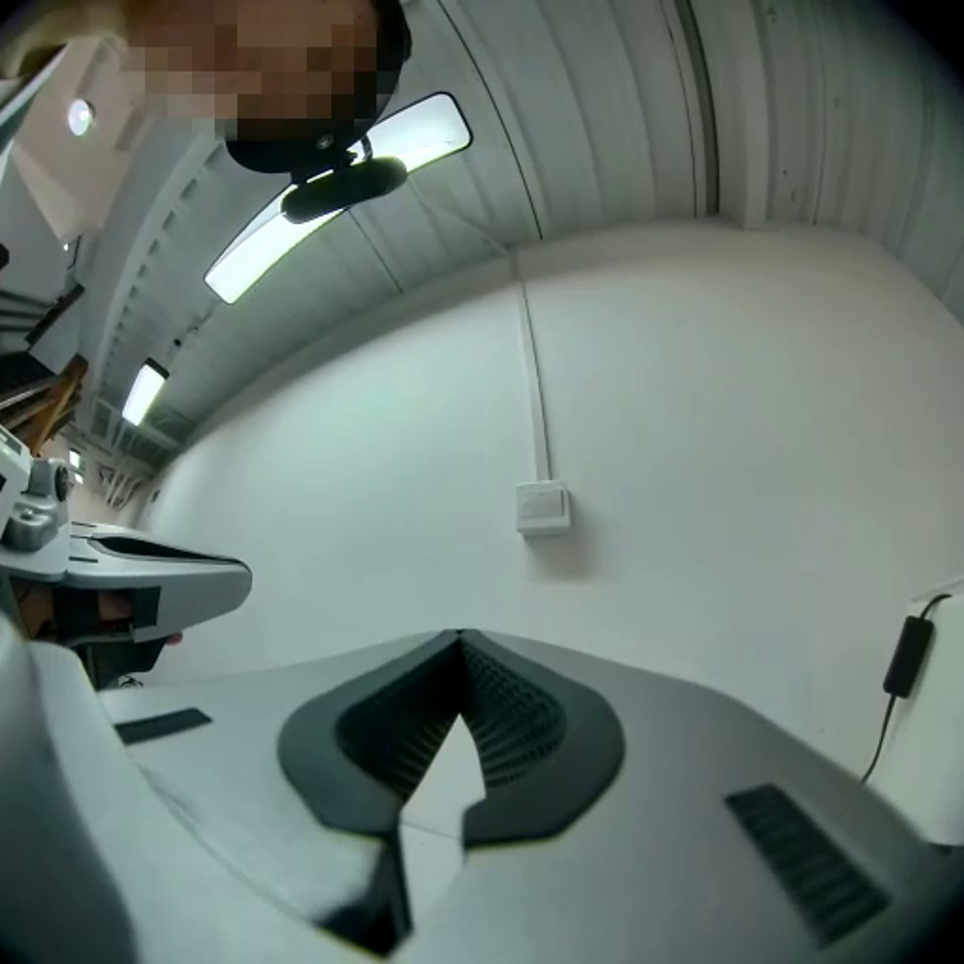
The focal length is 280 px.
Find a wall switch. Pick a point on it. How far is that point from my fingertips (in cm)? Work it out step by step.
Where the fingertips would meet: at (438, 613), depth ~ 10.7 cm
Wall switch: at (543, 505), depth ~ 42.3 cm
Ahead = object depth - fingertip depth = 42.3 - 10.7 = 31.6 cm
Right of the fingertips ~ 14.0 cm
Down from the fingertips ~ -1.4 cm
Distance = sqrt(ahead**2 + right**2 + down**2) = sqrt(31.6**2 + 14.0**2 + (-1.4)**2) = 34.6 cm
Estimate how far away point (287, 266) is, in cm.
100.6
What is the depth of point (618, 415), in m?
0.464
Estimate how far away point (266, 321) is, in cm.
133.6
